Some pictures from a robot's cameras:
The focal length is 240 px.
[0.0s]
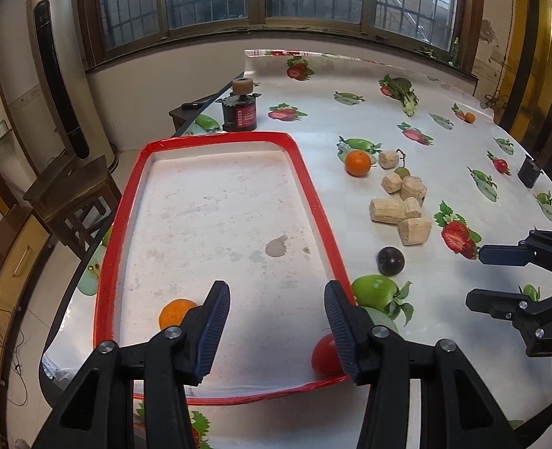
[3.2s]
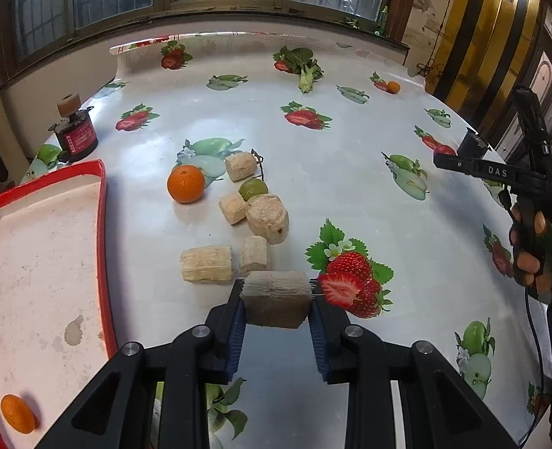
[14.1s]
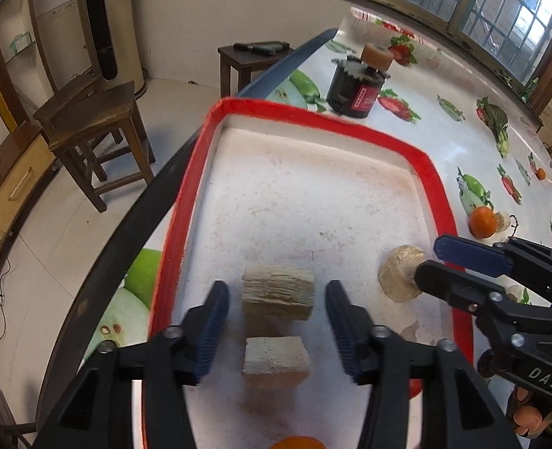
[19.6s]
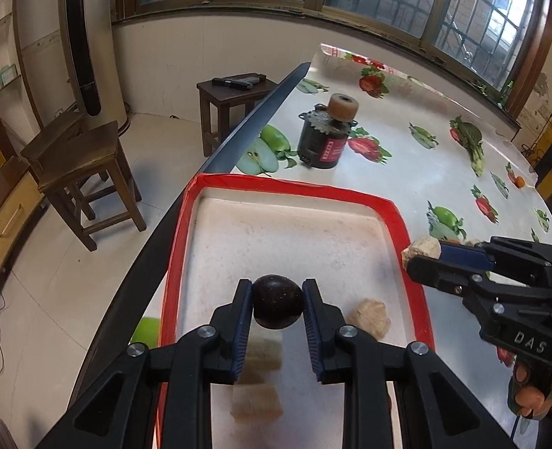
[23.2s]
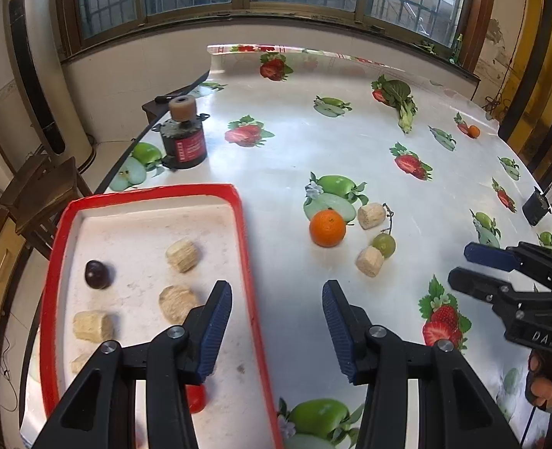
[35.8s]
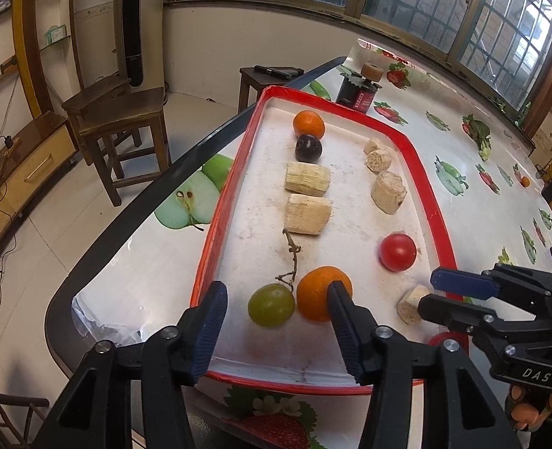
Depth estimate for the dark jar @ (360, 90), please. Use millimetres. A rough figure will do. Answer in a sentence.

The camera is 309 millimetres from the dark jar @ (360, 90).

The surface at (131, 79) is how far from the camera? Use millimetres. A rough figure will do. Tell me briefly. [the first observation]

Roughly 1255 millimetres.

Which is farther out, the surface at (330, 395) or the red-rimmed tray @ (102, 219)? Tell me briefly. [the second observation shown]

The red-rimmed tray @ (102, 219), I'd say.

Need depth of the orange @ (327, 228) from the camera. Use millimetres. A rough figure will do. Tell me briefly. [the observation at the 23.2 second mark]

About 222 millimetres from the camera.

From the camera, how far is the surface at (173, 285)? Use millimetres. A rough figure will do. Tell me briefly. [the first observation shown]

196 millimetres from the camera.

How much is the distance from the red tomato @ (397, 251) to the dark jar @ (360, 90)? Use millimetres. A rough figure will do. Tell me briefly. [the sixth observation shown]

Just about 270 millimetres.

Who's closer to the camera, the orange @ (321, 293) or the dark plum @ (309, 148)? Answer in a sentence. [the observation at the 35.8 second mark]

It looks like the orange is nearer.

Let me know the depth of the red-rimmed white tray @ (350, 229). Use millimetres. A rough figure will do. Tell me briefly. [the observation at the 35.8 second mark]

Estimated at 200 millimetres.

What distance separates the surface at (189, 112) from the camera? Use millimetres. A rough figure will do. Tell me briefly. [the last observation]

1588 millimetres.

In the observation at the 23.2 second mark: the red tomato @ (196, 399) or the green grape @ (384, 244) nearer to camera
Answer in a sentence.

The closer one is the red tomato.

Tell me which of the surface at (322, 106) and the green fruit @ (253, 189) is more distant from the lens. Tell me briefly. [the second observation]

Probably the surface at (322, 106).

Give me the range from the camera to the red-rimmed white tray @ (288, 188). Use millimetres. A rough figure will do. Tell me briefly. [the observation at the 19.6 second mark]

Close to 216 millimetres.

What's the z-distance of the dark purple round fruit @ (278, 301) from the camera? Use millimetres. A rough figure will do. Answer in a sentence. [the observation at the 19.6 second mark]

The depth is 112 millimetres.

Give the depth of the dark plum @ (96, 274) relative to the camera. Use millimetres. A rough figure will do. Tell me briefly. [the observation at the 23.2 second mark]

Looks like 168 millimetres.

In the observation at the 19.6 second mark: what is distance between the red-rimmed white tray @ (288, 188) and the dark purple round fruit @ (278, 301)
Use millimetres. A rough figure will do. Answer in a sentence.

I'd say 127 millimetres.

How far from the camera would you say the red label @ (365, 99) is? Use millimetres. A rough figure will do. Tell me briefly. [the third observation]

Roughly 228 millimetres.

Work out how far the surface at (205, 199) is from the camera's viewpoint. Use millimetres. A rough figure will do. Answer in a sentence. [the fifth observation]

The surface at (205, 199) sits about 246 millimetres away.

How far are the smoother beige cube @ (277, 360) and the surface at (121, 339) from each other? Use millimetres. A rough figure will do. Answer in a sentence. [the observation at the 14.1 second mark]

That's roughly 92 millimetres.

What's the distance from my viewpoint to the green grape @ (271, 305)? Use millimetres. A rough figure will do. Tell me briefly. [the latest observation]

128 millimetres, roughly.

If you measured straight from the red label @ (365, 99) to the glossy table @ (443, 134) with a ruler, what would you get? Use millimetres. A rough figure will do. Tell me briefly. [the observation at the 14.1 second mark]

Straight line: 169 millimetres.

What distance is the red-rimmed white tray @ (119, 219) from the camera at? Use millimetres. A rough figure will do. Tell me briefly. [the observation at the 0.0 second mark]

Around 206 millimetres.

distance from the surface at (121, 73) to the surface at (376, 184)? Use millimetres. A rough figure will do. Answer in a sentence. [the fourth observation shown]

It comes to 2034 millimetres.

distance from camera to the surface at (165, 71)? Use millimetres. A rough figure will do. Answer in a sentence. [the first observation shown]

I'd say 1231 millimetres.

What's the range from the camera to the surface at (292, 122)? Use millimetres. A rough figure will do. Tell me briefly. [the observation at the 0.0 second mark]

407 millimetres or so.

